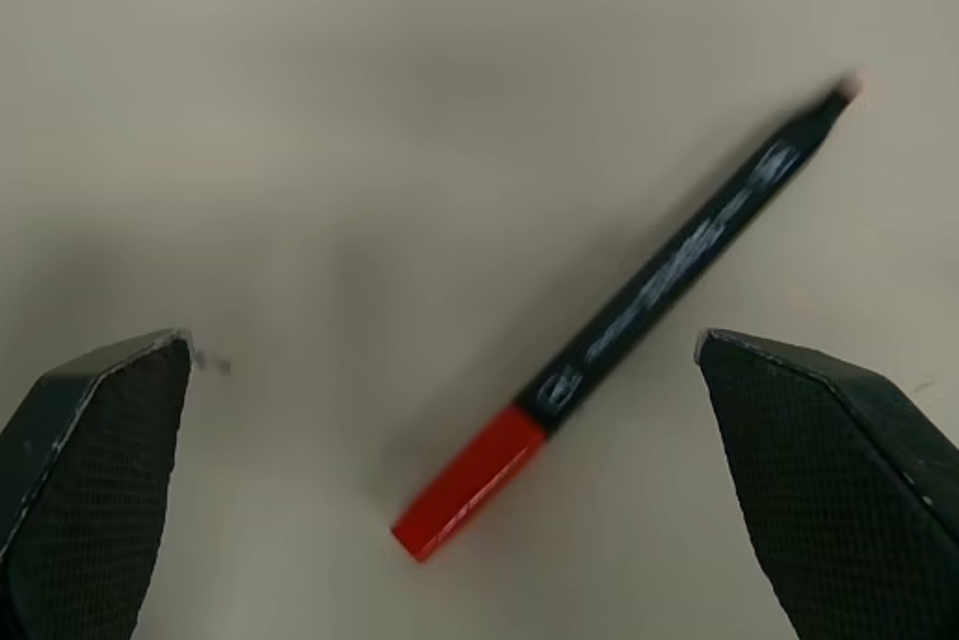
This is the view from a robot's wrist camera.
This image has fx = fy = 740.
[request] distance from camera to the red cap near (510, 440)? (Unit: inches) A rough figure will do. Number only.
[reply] 6
